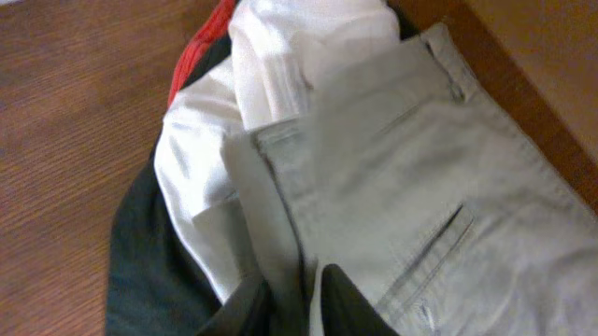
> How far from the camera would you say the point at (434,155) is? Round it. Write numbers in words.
Seven inches.
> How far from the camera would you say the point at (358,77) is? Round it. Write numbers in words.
Seven inches.
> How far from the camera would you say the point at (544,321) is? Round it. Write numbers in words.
Seven inches.
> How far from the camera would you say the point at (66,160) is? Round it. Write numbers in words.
Seven inches.
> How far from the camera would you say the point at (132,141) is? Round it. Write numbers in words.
Eight inches.
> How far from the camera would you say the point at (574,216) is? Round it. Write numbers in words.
Eight inches.
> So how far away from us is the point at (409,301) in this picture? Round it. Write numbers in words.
Six inches.
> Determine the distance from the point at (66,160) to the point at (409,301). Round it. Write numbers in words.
Nine inches.
